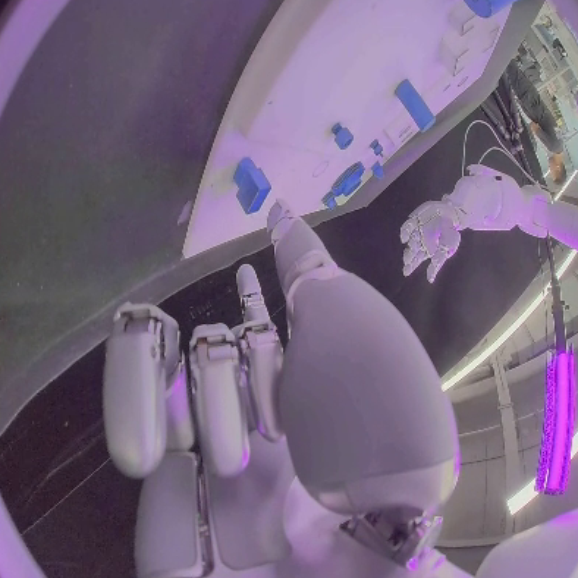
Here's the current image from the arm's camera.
Tell me the distance between the camera and the surface at (232, 90). Round it. Tell me briefly.
About 8cm from the camera.

Given 140cm, is the surface at (443, 291) nearer the camera than that? True or false?
True.

When you look at this picture and think about how far things are from the camera, which would you say is nearer, the surface at (179, 151) or the surface at (339, 232)? Answer in a sentence.
That would be the surface at (179, 151).

Checking: how far is the surface at (476, 238) from my camera right now? Round it. Tell me briefly.
Estimated at 83cm.

Is the surface at (248, 110) more in the foreground than the surface at (169, 273)? True or false?
True.

Could you work out the distance between the surface at (232, 90) and the surface at (443, 291)? Round it. Tell me briefly.
Around 136cm, point to point.

Measure the straight-line distance from the surface at (339, 232) to the surface at (248, 110). Round it. Tell me briefly.
About 114cm, straight-line.

